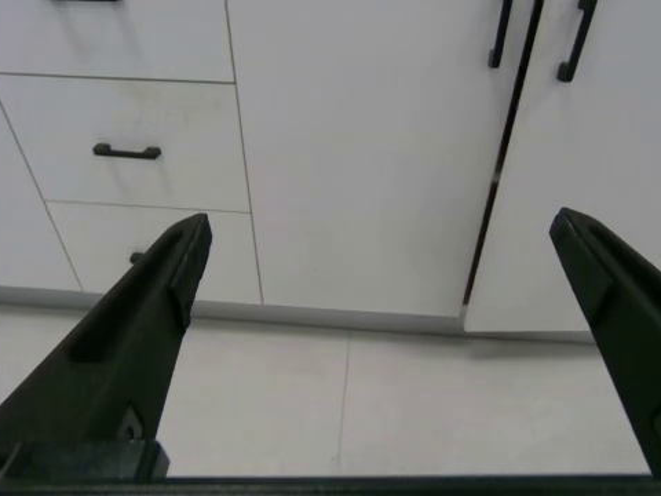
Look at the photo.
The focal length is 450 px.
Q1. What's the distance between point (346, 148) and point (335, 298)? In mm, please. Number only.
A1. 303

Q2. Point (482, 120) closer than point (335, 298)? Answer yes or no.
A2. Yes.

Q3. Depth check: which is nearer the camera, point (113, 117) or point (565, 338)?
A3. point (113, 117)

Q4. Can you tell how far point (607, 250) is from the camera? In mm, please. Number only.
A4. 104

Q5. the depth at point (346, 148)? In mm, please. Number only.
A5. 694

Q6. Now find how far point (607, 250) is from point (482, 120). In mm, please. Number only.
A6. 597

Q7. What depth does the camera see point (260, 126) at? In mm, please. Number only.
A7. 692

